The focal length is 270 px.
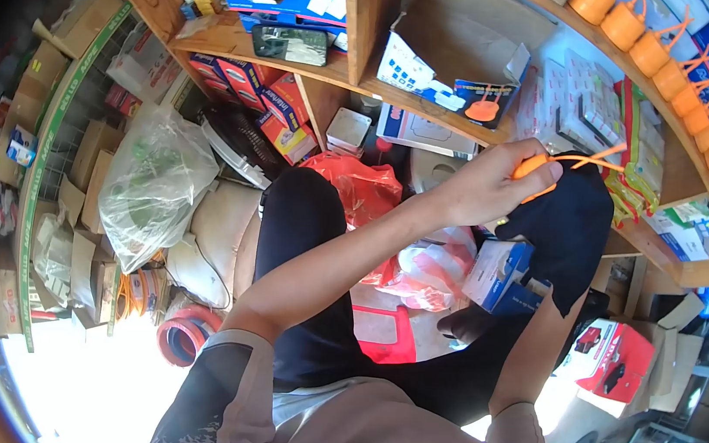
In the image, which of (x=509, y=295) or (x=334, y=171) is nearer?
(x=509, y=295)

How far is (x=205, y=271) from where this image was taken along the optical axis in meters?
0.88

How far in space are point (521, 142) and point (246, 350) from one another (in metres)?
0.33

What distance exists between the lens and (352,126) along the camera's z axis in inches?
32.22

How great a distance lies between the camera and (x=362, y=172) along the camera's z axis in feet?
2.12

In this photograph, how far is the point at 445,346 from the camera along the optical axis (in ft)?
3.20

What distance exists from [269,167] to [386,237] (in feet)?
2.22

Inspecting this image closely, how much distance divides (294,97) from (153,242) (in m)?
0.64

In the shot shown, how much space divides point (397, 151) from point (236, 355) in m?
0.65

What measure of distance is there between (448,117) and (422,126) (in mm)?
150

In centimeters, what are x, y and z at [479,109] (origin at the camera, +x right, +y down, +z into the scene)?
(19.6, -17.6, 36.1)

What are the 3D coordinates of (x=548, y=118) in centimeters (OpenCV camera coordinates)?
(29.9, -15.9, 31.1)

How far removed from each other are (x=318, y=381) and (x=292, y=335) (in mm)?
117

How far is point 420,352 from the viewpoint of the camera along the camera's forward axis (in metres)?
0.98

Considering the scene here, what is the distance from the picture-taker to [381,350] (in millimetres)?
600

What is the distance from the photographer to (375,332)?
1.02 m

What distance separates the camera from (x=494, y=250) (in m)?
0.68

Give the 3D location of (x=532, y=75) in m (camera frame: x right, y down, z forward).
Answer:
(0.323, -0.267, 0.353)

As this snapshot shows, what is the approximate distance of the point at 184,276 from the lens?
36.42 inches
